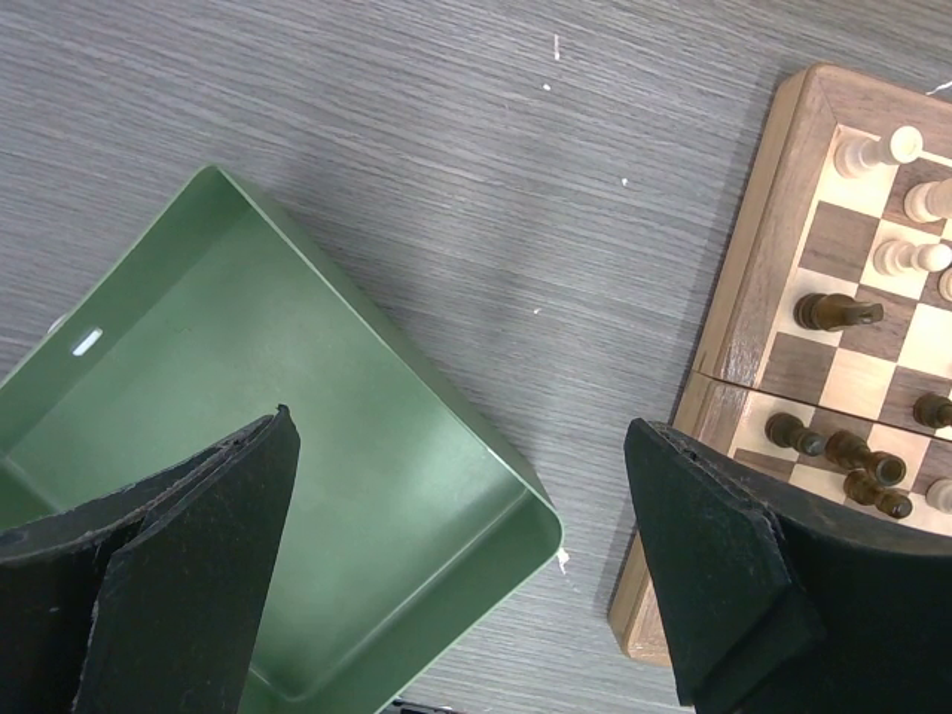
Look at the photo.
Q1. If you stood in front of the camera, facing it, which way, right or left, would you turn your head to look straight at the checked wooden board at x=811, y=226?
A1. left

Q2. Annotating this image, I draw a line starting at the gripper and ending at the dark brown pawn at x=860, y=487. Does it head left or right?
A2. right

